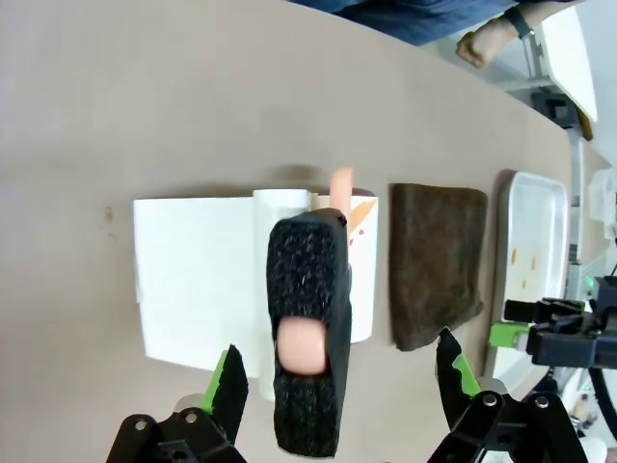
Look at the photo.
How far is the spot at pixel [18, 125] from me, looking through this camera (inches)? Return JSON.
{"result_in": 6.0}
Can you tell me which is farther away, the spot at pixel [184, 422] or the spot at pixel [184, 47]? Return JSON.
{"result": "spot at pixel [184, 47]"}
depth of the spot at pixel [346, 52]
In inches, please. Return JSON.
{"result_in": 11.0}
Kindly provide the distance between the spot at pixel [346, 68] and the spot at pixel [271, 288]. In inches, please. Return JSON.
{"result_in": 9.7}
